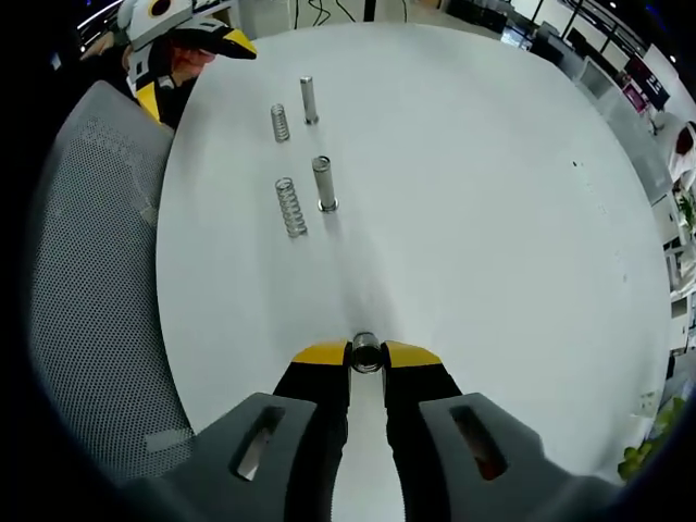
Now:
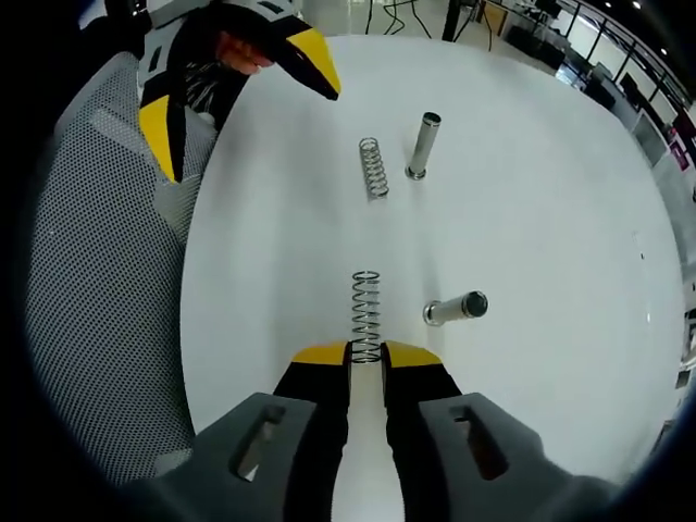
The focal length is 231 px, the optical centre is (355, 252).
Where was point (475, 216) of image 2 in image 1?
[362, 139]
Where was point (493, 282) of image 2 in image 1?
[380, 180]
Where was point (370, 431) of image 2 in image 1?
[287, 308]
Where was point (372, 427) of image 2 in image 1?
[289, 304]
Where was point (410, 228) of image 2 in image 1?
[306, 156]
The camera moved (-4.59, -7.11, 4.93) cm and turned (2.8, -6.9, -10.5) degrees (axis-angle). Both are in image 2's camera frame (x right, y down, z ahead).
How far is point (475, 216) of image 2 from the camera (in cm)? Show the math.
Match in image 1: (362, 139)
Lens distortion: too large to triangulate
Depth by eye ≈ 17.2 cm
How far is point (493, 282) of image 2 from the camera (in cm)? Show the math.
Match in image 1: (380, 180)
Lens distortion: too large to triangulate
Depth by eye ≈ 15.1 cm
